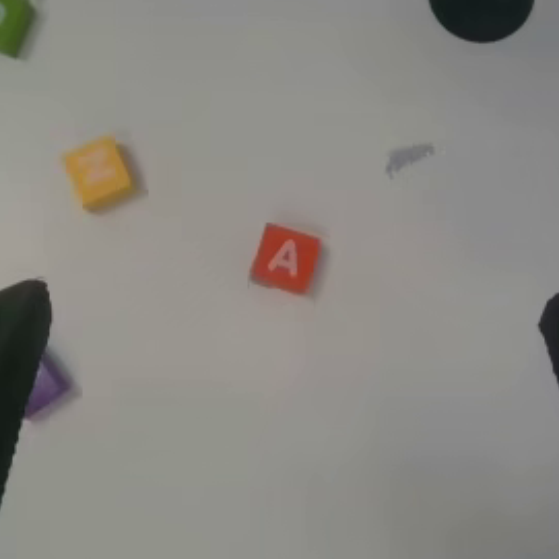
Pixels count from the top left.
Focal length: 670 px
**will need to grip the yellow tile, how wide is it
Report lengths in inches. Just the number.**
1.1

